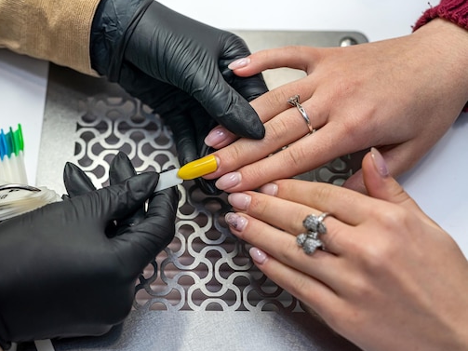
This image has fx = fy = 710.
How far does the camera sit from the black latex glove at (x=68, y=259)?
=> Seen from the camera, the black latex glove at (x=68, y=259) lies at a depth of 16.8 inches.
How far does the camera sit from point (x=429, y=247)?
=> Seen from the camera, point (x=429, y=247) lies at a depth of 16.9 inches.
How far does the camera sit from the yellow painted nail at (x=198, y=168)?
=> Seen from the camera, the yellow painted nail at (x=198, y=168) lies at a depth of 18.9 inches.
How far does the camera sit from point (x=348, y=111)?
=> Seen from the camera, point (x=348, y=111) lies at a depth of 19.2 inches.
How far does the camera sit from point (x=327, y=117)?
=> Seen from the camera, point (x=327, y=117) lies at a depth of 19.5 inches.
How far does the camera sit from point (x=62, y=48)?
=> Seen from the camera, point (x=62, y=48) lies at a depth of 21.0 inches.
